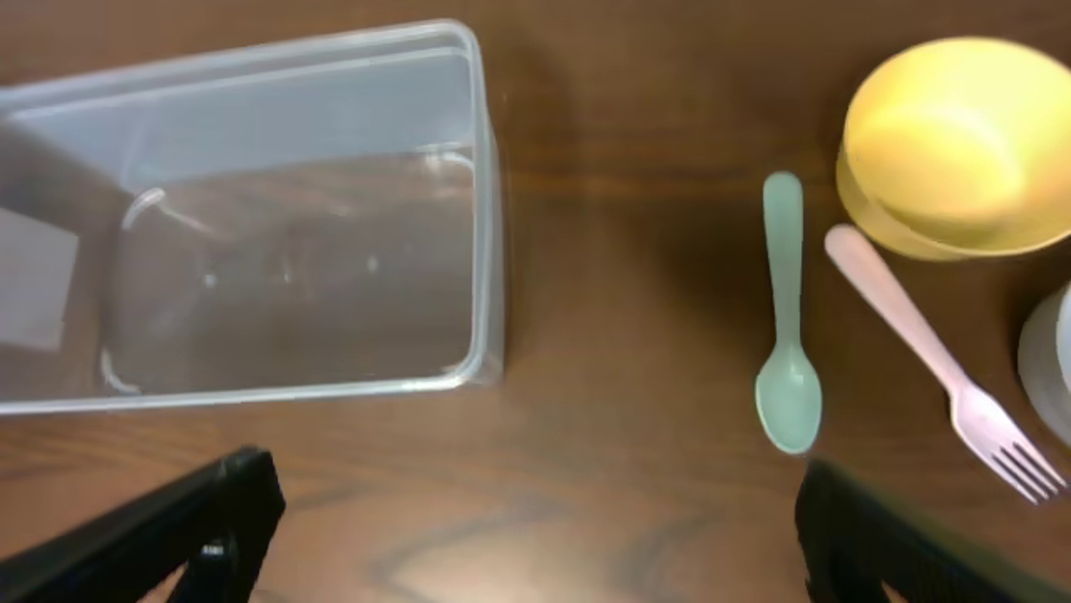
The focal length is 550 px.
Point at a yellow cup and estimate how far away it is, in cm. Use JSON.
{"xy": [954, 161], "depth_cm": 30.7}
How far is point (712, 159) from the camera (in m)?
0.331
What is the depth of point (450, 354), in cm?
32.8
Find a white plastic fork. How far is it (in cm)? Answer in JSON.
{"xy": [988, 429], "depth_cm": 27.1}
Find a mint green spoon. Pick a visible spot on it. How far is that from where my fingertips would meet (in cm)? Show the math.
Where the fingertips would meet: pixel (529, 498), depth ≈ 9.5 cm
Mint green spoon: pixel (787, 384), depth ≈ 28.8 cm
Ahead = object depth - fingertip depth = 28.8 - 9.5 = 19.3 cm
Right of the fingertips ≈ 13.7 cm
Down from the fingertips ≈ 1.1 cm
Distance = √(ahead² + right² + down²) = √(19.3² + 13.7² + 1.1²) = 23.7 cm
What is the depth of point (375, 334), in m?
0.339
